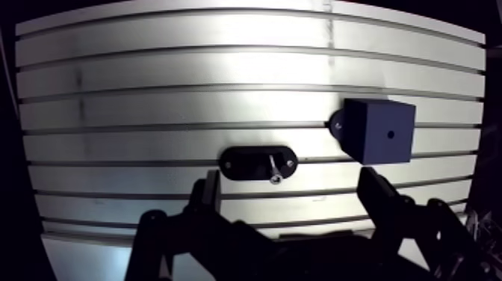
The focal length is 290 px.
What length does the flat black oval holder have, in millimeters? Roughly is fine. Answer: About 105 mm.
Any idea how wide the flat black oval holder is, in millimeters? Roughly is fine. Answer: About 45 mm.
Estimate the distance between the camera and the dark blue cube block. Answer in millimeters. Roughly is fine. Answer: About 313 mm.
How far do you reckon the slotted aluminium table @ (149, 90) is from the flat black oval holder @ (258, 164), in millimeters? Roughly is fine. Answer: About 173 mm.
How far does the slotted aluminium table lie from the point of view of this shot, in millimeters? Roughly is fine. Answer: About 360 mm.
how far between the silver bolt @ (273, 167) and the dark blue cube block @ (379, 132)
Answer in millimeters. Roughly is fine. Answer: About 141 mm.
